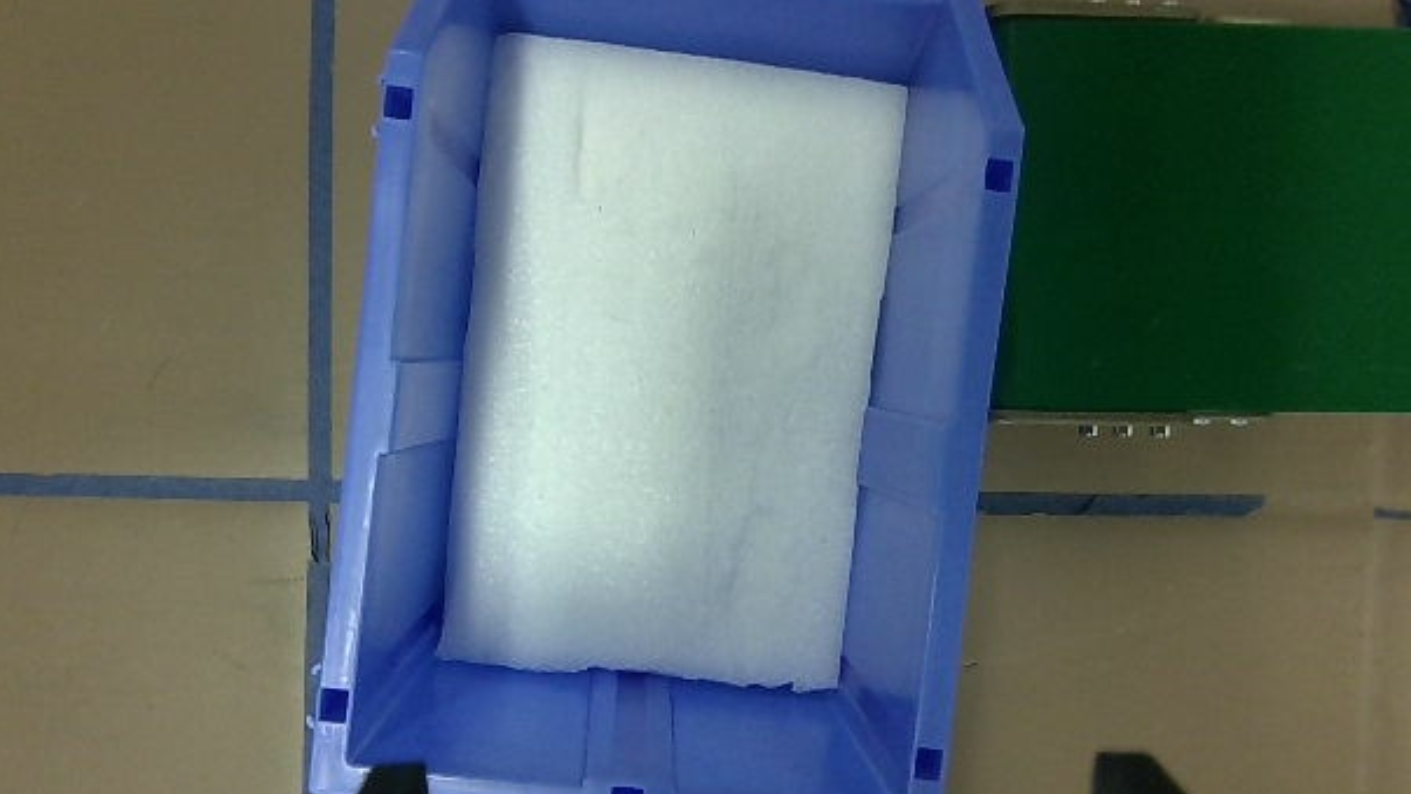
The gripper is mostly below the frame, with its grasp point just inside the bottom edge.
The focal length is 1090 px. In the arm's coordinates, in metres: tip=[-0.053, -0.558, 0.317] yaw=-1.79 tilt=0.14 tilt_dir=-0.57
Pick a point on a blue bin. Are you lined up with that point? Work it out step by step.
Blue bin: pixel (841, 767)
Spot straight below the gripper: (671, 552)
Error right in the picture: about 0.056 m
Error up in the picture: about -0.069 m
Picture right, in the arm's axes = (cos(yaw), sin(yaw)) = (cos(-1.79), sin(-1.79)) = (-0.217, -0.976)
Picture up, in the arm's axes = (-sin(yaw), cos(yaw)) = (0.976, -0.217)
Move = error right * picture right + error up * picture up = 0.056 * (-0.217, -0.976) + (-0.069) * (0.976, -0.217) = (-0.079, -0.040) m
New position = tip + move = (-0.053, -0.558) + (-0.079, -0.040) = (-0.132, -0.598) m
Length of the move = sqrt((-0.079)^2 + (-0.040)^2) = 0.089 m
Lined up (within 0.02 m)? 0.089 >= 0.02, so no
